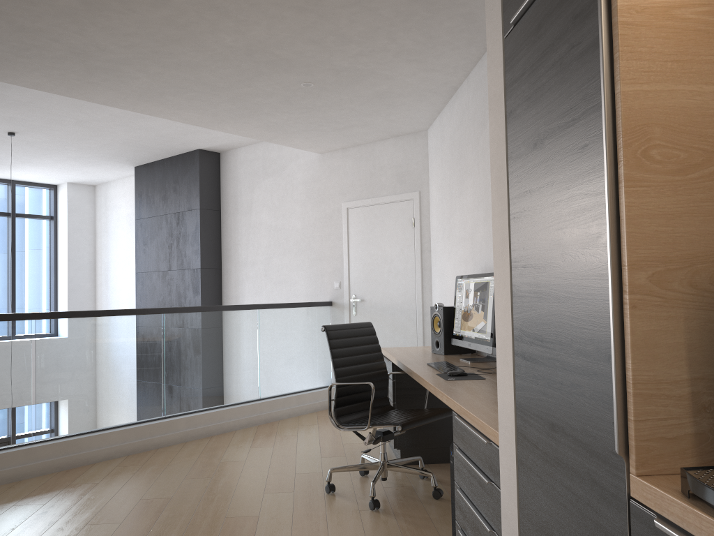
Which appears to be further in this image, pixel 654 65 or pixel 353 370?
pixel 353 370

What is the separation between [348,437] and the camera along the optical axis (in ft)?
16.6

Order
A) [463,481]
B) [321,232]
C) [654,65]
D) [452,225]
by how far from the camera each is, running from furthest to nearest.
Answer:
[321,232] → [452,225] → [463,481] → [654,65]

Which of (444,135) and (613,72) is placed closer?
(613,72)

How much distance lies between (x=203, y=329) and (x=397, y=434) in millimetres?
2271

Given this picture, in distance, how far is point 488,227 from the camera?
13.0ft

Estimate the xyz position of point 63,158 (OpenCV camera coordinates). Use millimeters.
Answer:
(-3802, -1412, 8000)

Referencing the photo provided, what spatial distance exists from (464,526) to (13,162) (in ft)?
26.1

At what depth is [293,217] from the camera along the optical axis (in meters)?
6.99

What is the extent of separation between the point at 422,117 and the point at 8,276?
7.20 m

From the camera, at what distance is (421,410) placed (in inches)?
147

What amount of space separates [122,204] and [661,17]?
926 cm

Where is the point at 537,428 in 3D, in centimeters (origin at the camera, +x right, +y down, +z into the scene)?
(46, 41, 157)

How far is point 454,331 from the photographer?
412cm

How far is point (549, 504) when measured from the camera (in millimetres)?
1495

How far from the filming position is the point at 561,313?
1.40 m

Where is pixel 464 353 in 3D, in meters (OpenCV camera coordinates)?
(0.74, 0.58, 4.23)

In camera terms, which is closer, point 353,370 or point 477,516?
point 477,516

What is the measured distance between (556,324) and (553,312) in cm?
3

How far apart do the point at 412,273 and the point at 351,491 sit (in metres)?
2.63

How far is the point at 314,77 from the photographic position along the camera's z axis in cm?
434

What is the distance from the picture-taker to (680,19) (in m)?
1.14

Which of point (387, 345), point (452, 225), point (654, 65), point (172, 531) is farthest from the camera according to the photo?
point (387, 345)
